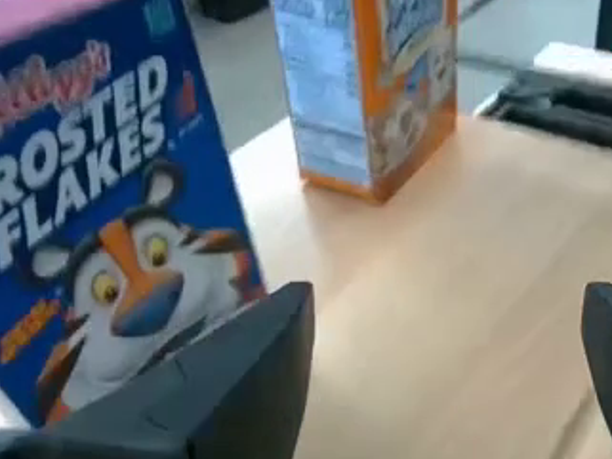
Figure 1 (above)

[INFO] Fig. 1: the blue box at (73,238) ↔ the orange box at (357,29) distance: 11.6 cm
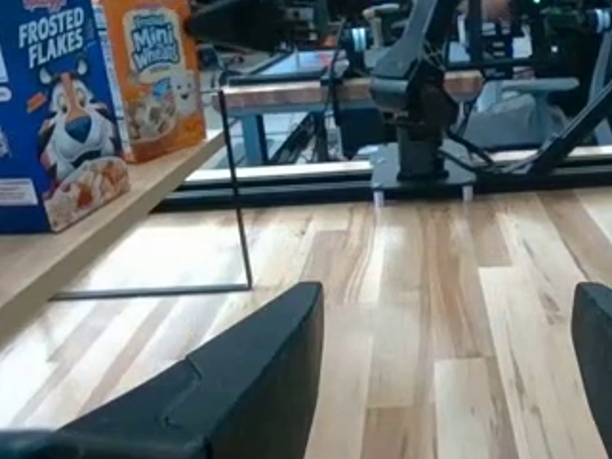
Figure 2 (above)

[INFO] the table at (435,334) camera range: 45.9 cm
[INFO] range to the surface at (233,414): 6.7 cm
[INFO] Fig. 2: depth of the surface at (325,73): 191.1 cm
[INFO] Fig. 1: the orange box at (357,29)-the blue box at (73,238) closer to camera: the blue box
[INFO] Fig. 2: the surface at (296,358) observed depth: 8.8 cm
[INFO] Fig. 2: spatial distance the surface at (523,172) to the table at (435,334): 34.4 cm
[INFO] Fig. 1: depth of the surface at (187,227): 16.6 cm
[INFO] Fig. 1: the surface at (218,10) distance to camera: 328.7 cm
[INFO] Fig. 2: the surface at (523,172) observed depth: 72.1 cm
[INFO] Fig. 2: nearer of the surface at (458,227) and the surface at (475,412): the surface at (475,412)
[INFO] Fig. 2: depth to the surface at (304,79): 188.7 cm
